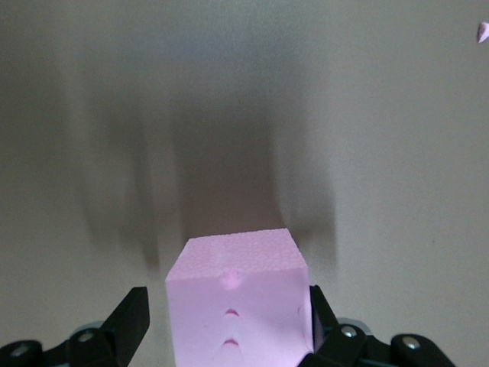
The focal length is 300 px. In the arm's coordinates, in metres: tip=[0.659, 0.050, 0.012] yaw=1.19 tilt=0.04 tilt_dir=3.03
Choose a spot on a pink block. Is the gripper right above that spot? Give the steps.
Pink block: at (238, 306)
Where the gripper would land: (226, 292)
Gap right in the picture ≈ 0.008 m
Gap up in the picture ≈ 0.012 m, ignoring height (the point only appears below the landing spot because of the viewpoint)
Picture right, in the arm's axes = (cos(yaw), sin(yaw)) = (cos(1.19), sin(1.19)) = (0.372, 0.928)
Picture up, in the arm's axes = (-sin(yaw), cos(yaw)) = (-0.928, 0.372)
Move = gap right × picture right + gap up × picture up = 0.008 × (0.372, 0.928) + 0.012 × (-0.928, 0.372) = (-0.008, 0.012) m
Target = tip + move = (0.659, 0.050) + (-0.008, 0.012) = (0.651, 0.062) m
Length of the move = √((-0.008)² + 0.012²) = 0.014 m
Lined up (within 0.02 m)? 0.014 < 0.02, so yes
